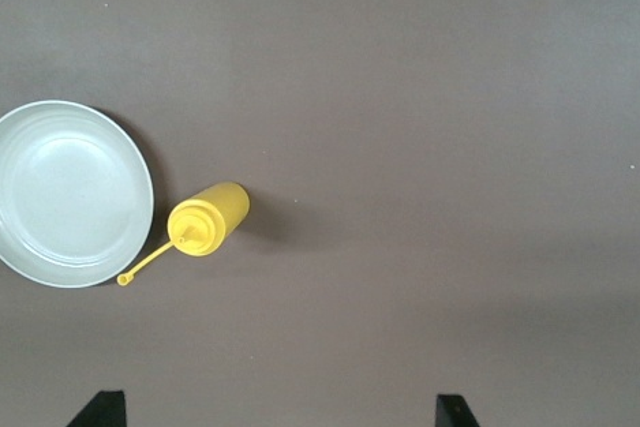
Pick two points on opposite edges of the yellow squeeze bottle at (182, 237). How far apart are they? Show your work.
Actual size ≈ 3.7 cm
Edges: (167, 223), (200, 255)
Size in the image = √((200 - 167)² + (255 - 223)²) = 46 px
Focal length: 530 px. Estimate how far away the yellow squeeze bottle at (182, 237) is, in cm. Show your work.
Distance = focal length · actual size / size in the image = 530 · 3.7 / 46 = 42.6 cm
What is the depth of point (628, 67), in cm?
52.8
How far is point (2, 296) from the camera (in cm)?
59.9
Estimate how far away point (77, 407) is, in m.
0.62
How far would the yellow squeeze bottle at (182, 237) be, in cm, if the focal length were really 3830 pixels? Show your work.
Distance = focal length · actual size / size in the image = 3830 · 3.7 / 46 = 308.1 cm
